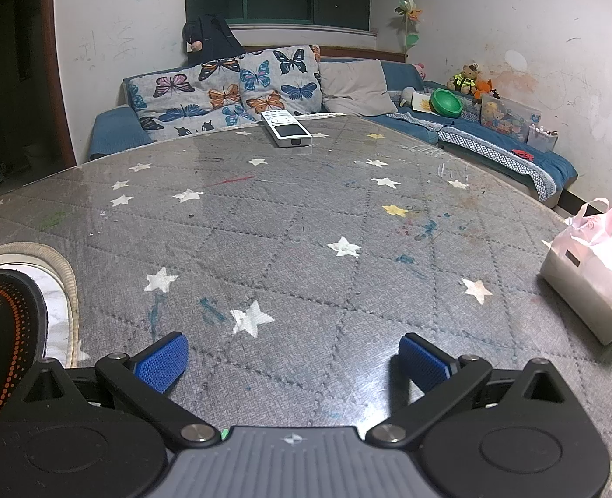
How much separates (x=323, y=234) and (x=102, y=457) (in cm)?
20.3

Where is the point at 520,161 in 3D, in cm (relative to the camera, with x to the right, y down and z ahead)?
(113.2, -46.5, 139.2)

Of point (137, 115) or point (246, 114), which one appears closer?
point (137, 115)

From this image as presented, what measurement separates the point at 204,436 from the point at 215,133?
0.460 m

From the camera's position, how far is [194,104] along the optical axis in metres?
1.475

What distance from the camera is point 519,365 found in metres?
0.136

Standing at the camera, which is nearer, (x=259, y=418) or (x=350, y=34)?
(x=259, y=418)

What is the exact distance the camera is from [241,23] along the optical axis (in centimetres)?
214.1

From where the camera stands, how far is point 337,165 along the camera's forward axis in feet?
1.121

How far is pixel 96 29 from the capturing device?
1197mm

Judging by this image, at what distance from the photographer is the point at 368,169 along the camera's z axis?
13.12 inches

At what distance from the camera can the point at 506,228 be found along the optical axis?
248mm

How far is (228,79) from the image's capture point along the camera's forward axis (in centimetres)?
153.7

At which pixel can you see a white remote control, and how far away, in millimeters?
[286,129], 411 millimeters

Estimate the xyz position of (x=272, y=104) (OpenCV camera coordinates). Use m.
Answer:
(-0.182, -0.817, 1.694)

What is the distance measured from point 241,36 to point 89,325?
2.542 m

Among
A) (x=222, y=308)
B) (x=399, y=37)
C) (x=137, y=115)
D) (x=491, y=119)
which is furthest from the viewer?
(x=399, y=37)

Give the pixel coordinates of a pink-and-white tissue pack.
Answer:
(599, 271)
